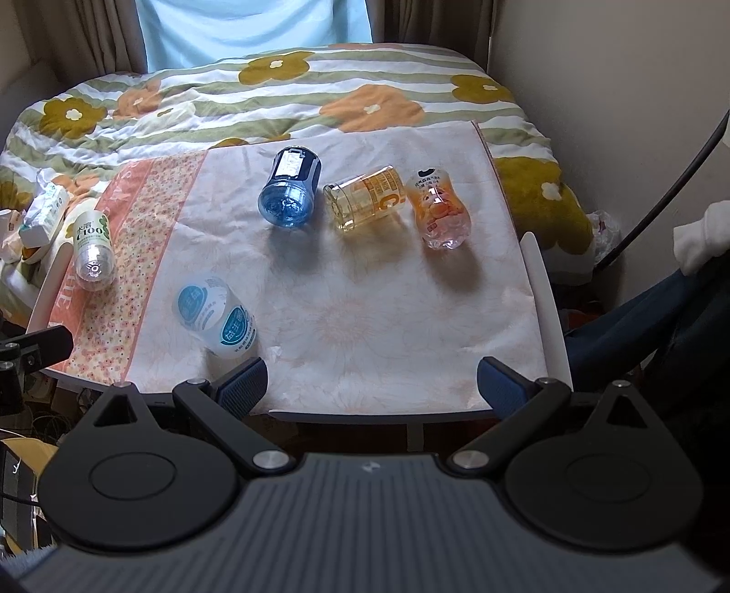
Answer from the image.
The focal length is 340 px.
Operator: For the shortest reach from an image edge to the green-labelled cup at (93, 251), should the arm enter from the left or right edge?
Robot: left
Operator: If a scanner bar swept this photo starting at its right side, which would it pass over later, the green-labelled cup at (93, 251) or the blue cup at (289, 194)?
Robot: the green-labelled cup
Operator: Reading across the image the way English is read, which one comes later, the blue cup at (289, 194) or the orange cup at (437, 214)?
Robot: the orange cup
